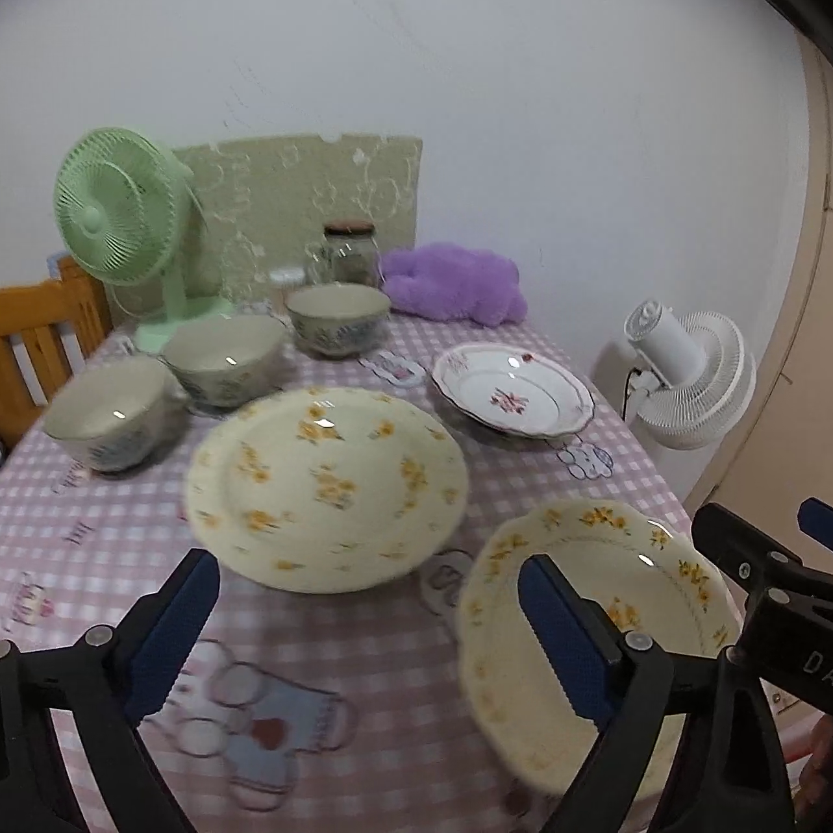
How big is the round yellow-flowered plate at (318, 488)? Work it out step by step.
True size ≈ 19.9 cm
Opposite edges: (186, 487), (467, 493)
Size in the image = √((467 - 186)² + (493 - 487)²) = 281 px
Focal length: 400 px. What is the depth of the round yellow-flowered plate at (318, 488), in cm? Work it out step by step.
Distance from the camera = focal length × true size / size in the image = 400 × 19.9 / 281 = 28.3 cm
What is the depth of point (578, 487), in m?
0.321
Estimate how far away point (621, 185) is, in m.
0.513
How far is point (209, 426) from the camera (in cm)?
37.2
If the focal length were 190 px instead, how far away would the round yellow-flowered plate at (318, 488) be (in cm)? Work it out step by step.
Distance from the camera = focal length × true size / size in the image = 190 × 19.9 / 281 = 13.5 cm
